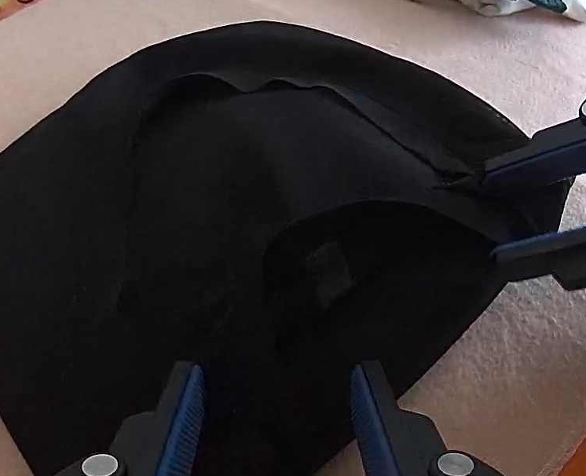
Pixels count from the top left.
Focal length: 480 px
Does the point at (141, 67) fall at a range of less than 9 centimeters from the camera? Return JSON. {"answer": false}
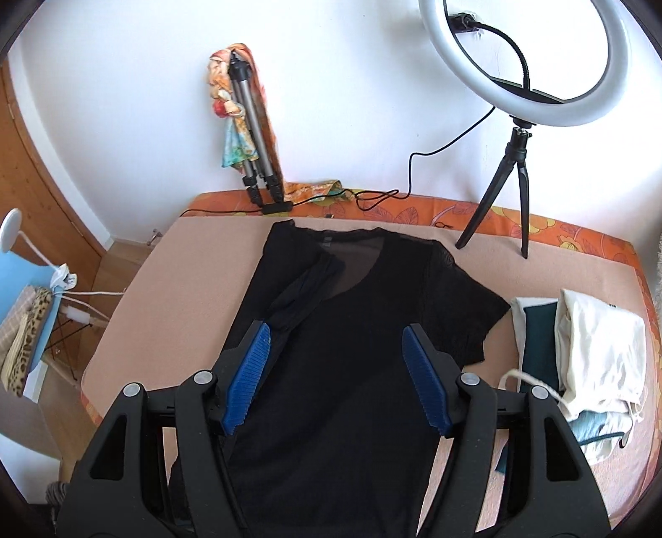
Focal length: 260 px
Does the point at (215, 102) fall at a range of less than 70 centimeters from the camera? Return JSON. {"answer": true}
